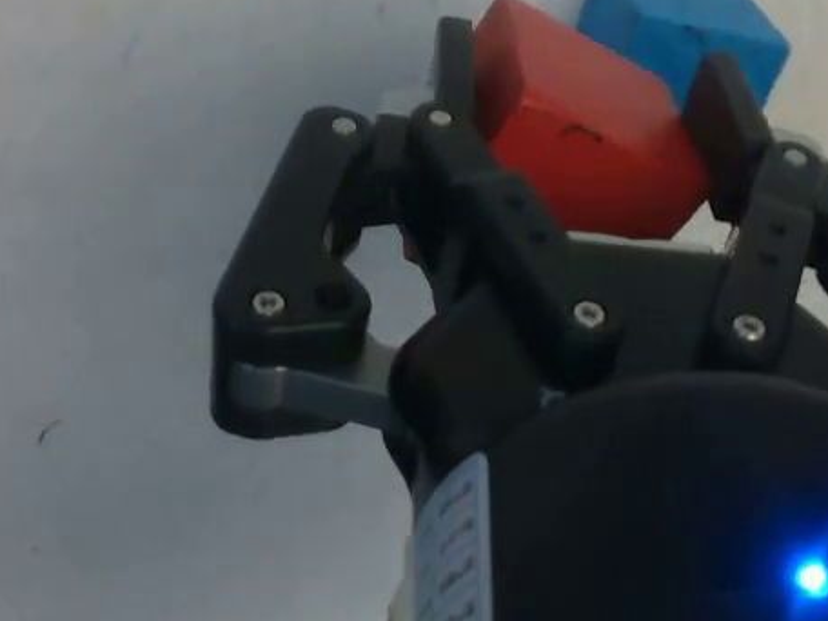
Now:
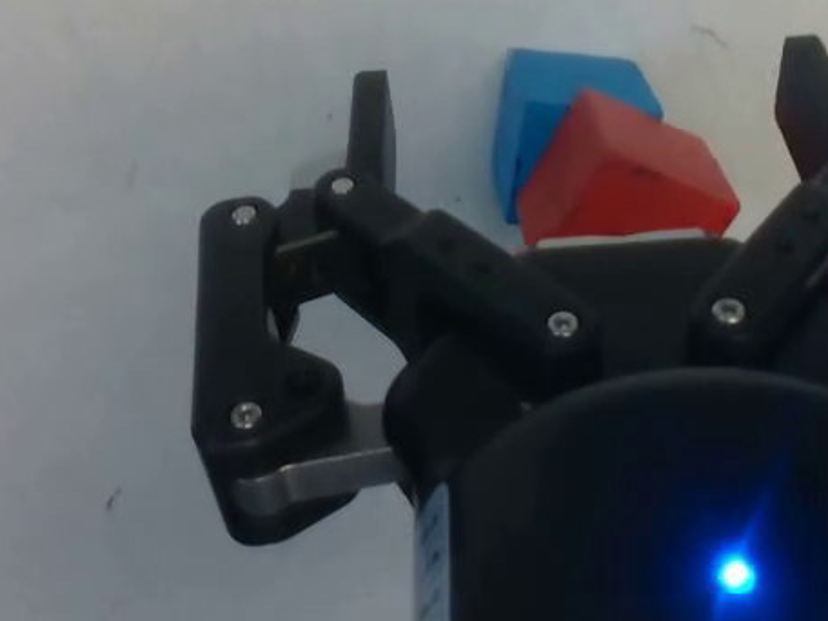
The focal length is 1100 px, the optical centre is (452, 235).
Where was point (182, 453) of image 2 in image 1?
[141, 382]
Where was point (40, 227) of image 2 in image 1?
[9, 101]
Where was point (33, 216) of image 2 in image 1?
[2, 86]
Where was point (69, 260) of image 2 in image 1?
[40, 145]
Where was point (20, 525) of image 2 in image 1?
out of view
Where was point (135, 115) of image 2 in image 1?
out of view
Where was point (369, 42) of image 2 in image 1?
out of view
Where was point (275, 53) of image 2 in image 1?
out of view
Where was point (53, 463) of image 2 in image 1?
out of view
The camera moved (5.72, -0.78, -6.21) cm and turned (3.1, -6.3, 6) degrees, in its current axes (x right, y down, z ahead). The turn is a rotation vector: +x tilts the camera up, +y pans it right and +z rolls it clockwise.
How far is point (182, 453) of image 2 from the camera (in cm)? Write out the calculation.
Same point in image 1: (141, 382)
Lens distortion: small
Corrected for the turn = (141, 382) rotated by (-3.1, 6.3, -6) degrees = (285, 464)
Parallax in x = 285 − 182 = 103 px
Pixels from centre = 285 − 452 = -167 px
Depth = (focal length × move right − pixels from centre × move ahead) / parallax = (1100 × 5.72 − (-167) × (-6.21)) / 103 = (6292 − 1037.07) / 103 = 5254.93 / 103 = 51.0 cm
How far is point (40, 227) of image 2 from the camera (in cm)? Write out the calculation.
Same point in image 1: (9, 101)
Lens distortion: small
Corrected for the turn = (9, 101) rotated by (-3.1, 6.3, -6) degrees = (137, 204)
Parallax in x = 137 − 40 = 97 px
Pixels from centre = 137 − 452 = -315 px
Depth = (focal length × move right − pixels from centre × move ahead) / parallax = (1100 × 5.72 − (-315) × (-6.21)) / 97 = (6292 − 1956.15) / 97 = 4335.85 / 97 = 44.7 cm
